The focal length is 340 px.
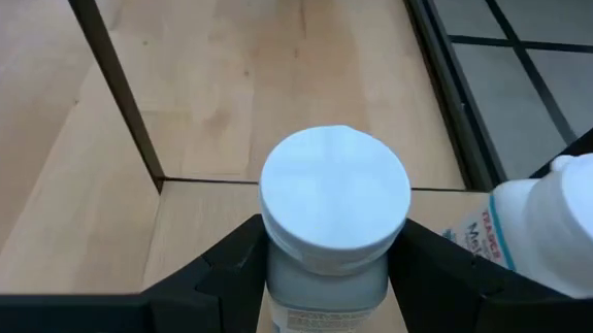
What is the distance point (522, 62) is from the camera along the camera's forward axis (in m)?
1.713

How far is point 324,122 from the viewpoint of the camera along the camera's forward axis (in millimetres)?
270

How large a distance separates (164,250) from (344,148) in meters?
0.110

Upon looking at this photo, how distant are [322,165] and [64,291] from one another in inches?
7.18

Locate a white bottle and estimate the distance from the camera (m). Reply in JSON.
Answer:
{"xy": [333, 213], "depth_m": 0.079}

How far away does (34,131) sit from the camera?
0.793ft

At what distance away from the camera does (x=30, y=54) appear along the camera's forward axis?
28.7 centimetres

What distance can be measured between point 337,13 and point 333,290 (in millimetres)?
335

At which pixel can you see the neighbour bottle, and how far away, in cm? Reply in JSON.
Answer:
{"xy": [558, 224], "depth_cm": 9.2}

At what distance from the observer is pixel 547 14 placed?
200.4 cm

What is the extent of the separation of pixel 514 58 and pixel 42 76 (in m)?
2.024

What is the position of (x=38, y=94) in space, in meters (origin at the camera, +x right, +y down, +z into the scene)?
(-0.206, -0.058, 0.262)

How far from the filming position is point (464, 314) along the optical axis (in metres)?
0.063

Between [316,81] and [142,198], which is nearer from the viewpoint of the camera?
[142,198]

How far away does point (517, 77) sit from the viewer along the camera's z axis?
1638mm

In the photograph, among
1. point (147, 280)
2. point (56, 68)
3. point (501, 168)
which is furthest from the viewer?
point (56, 68)

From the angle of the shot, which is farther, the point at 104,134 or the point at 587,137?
the point at 104,134

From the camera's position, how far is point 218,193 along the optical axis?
175 mm

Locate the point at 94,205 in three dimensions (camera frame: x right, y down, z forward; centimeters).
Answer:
(-13.1, 2.5, 21.3)
